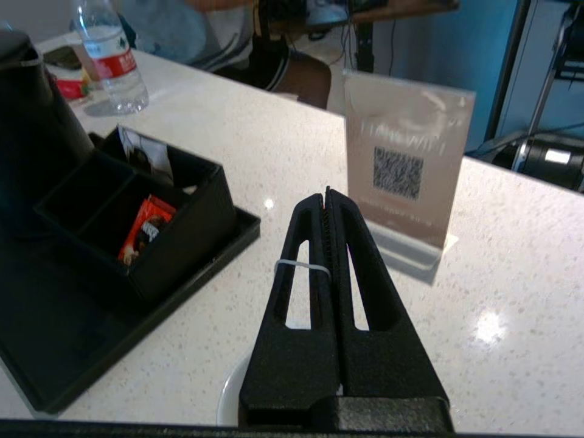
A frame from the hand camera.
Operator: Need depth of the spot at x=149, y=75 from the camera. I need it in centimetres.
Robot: About 76.3cm.
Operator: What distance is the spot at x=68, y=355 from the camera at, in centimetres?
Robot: About 32.9cm.
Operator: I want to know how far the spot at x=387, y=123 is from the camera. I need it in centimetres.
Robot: About 30.5cm.
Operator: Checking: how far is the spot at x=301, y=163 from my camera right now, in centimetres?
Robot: About 49.1cm.
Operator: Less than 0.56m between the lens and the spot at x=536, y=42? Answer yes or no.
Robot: No.
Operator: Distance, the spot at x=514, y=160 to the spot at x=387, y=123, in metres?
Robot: About 0.902m.
